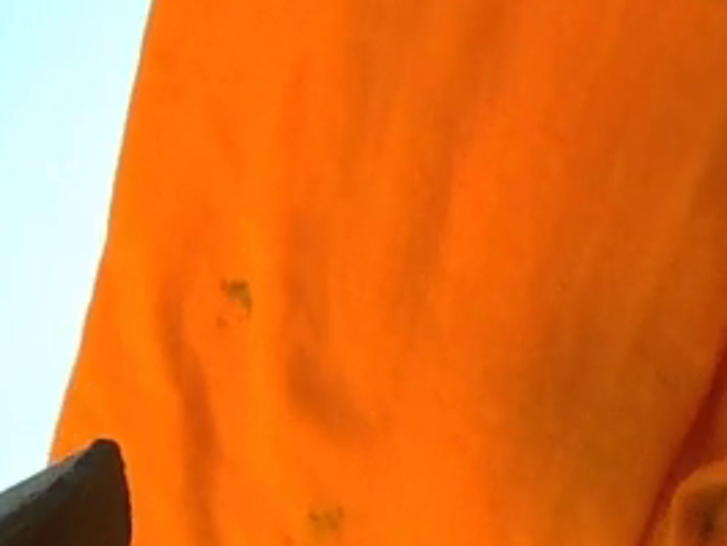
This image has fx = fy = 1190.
Q1. how far is it the surface at column 399, row 259 to the surface at column 497, row 470
A1. 3.5cm.

Q2. Say which is nearer to the lens: the surface at column 275, row 536 or the surface at column 637, row 429.
A2. The surface at column 637, row 429.

Q3. I need to know: is the surface at column 61, row 64 nearer the camera than the surface at column 517, row 305 is? Return a boolean.
A3. False

Q4. From this vantage point, how far off is the surface at column 399, row 259?
A4. 17.8cm.

Q5. Distance of the surface at column 497, row 470 from the lens?
A5. 17.2cm.

Q6. Say the depth of the surface at column 229, row 89.
A6. 19.6cm.

Q7. How far is the surface at column 229, row 89 located from the surface at column 517, row 305?
A7. 6.3cm.

